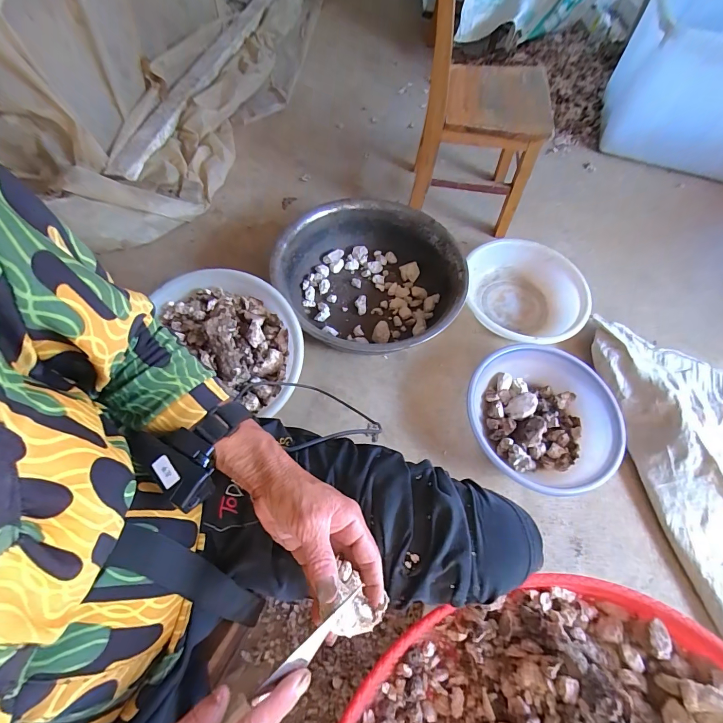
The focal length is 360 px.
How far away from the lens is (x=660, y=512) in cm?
72.5

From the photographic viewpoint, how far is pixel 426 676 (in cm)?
37.4

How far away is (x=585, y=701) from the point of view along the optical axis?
0.331m

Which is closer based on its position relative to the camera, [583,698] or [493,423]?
[583,698]

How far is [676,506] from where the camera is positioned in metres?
0.716

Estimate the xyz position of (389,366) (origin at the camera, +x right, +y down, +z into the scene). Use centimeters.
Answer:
(6.9, 1.1, 87.3)

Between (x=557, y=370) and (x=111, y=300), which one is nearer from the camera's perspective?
(x=111, y=300)

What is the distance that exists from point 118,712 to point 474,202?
3.714 feet

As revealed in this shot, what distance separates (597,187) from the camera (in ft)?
3.800

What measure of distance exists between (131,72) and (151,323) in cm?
123.2

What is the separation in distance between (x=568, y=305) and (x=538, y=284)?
0.093 metres

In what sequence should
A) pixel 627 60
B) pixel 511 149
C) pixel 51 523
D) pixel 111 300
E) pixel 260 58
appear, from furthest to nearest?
pixel 260 58 > pixel 627 60 > pixel 511 149 > pixel 111 300 > pixel 51 523

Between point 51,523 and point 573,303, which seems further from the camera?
point 573,303

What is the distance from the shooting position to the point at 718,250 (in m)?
1.105

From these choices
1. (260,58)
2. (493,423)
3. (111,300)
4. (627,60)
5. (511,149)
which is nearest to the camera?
(111,300)

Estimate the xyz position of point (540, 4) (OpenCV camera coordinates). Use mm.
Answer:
(671, -1342, 1358)

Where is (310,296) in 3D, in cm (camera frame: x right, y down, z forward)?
(-13.1, -16.8, 93.5)

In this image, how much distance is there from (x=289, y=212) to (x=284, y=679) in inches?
42.59

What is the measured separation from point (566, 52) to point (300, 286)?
1406mm

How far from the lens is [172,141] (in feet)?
3.783

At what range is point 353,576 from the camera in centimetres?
29.5

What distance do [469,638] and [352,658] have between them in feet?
1.078

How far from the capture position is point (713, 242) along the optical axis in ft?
3.654
